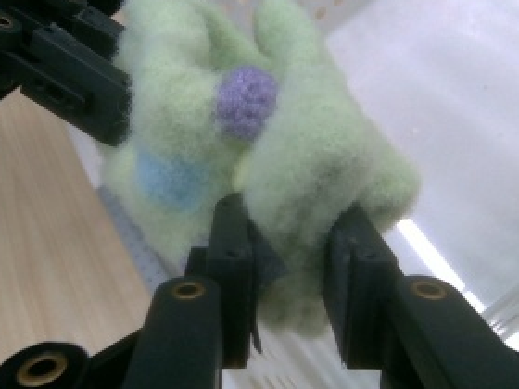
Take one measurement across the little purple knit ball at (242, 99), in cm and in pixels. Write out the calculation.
Physical size ≈ 1.3 cm
Edges: (219, 86), (268, 115)
Size in pixels = √((268 − 219)² + (115 − 86)²) = 57 px
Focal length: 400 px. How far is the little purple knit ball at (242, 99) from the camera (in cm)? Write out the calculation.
Distance from the camera = focal length × physical size ÷ size in pixels = 400 × 1.3 ÷ 57 = 9.1 cm
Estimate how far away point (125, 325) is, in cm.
24.1
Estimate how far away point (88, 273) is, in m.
0.265
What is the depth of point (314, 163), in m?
0.078
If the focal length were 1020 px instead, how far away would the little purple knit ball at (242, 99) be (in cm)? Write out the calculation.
Distance from the camera = focal length × physical size ÷ size in pixels = 1020 × 1.3 ÷ 57 = 23.3 cm
